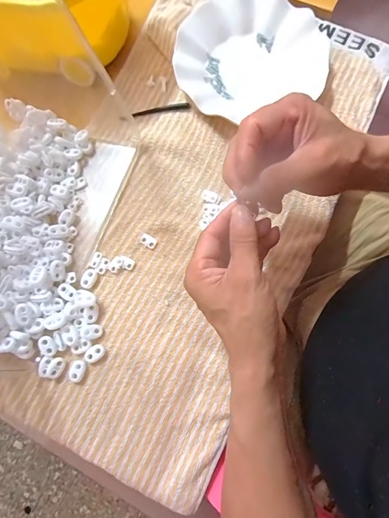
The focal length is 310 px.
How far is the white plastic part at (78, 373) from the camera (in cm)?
32.5
